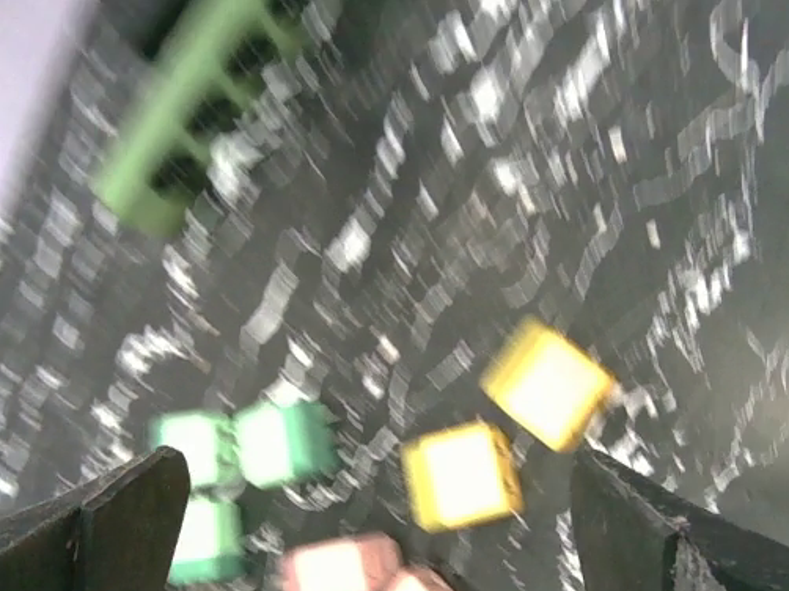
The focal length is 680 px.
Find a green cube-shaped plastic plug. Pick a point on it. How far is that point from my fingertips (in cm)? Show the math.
Where the fingertips would meet: at (373, 463), depth ≈ 14.9 cm
Green cube-shaped plastic plug: at (282, 431), depth ≈ 37.5 cm
Forward = object depth - fingertip depth = 37.5 - 14.9 = 22.6 cm
Right of the fingertips ≈ -6.2 cm
Down from the fingertips ≈ 0.9 cm
Total distance = √(forward² + right² + down²) = √(22.6² + (-6.2)² + 0.9²) = 23.5 cm
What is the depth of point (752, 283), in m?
0.287
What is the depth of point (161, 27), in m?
0.491
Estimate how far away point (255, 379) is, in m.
0.428
